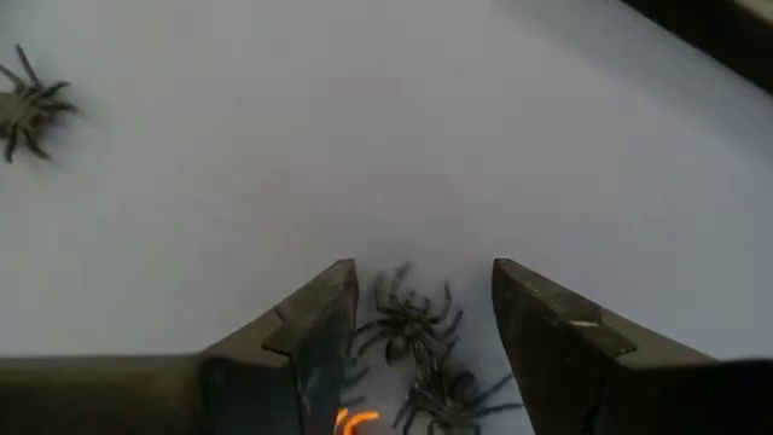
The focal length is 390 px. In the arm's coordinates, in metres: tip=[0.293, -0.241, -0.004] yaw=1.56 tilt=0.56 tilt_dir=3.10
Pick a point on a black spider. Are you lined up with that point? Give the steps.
Black spider: at (408, 325)
Spot straight below the gripper: (422, 282)
Offset right in the image ≈ -0.004 m
Offset up in the image ≈ -0.012 m
Image right, in the arm's axes = (cos(yaw), sin(yaw)) = (cos(1.56), sin(1.56)) = (0.011, 1.000)
Image up, in the arm's axes = (-sin(yaw), cos(yaw)) = (-1.000, 0.011)
Move = offset right × image right + offset up × image up = -0.004 × (0.011, 1.000) + (-0.012) × (-1.000, 0.011) = (0.012, -0.004) m
New position = tip + move = (0.293, -0.241) + (0.012, -0.004) = (0.305, -0.245) m
Distance to move = √(0.012² + (-0.004)²) = 0.013 m
Lined up (within 0.02 m)? 0.013 < 0.02, so yes
